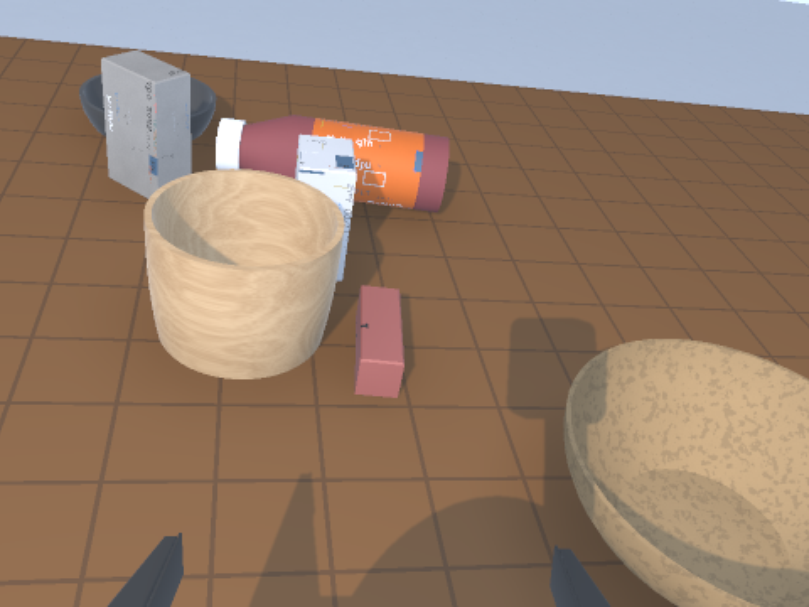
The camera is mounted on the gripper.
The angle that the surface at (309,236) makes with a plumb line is 2 degrees.
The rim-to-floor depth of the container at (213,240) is 0.053 m.
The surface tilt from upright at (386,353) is 89 degrees.
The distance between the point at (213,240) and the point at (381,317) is 0.092 m.
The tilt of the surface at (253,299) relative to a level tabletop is 89 degrees.
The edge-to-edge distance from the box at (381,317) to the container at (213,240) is 0.013 m.
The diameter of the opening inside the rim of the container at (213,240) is 0.077 m.
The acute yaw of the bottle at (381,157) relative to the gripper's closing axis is 0 degrees.
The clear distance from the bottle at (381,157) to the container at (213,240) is 0.076 m.
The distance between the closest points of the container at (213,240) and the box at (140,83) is 0.074 m.
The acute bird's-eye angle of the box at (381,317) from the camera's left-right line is 88 degrees.
